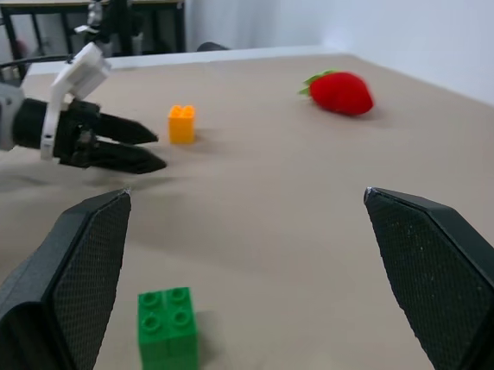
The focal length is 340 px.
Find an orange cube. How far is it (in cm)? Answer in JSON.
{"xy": [182, 116], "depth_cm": 41.6}
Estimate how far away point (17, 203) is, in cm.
32.4
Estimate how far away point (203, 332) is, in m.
0.21
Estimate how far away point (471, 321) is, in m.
0.06
